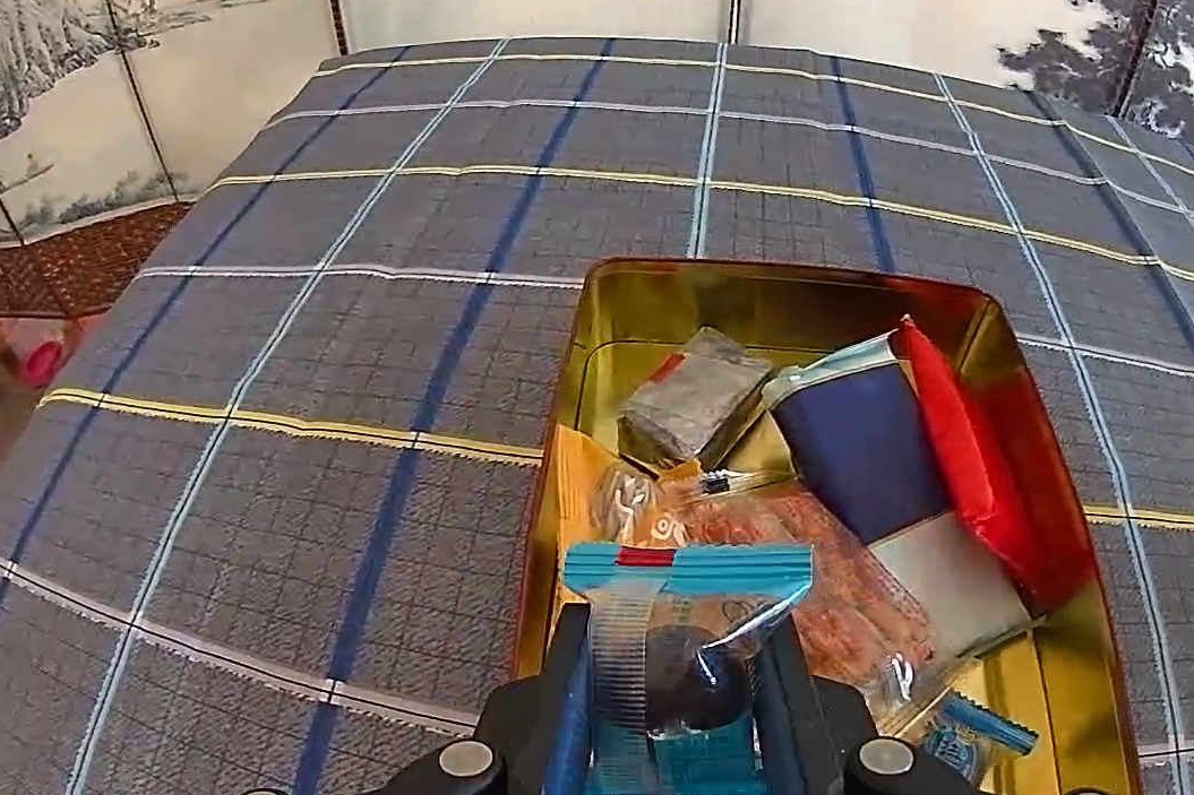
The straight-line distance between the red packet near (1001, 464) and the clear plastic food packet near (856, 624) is ten centimetres.
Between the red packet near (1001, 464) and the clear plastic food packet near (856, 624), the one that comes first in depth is the clear plastic food packet.
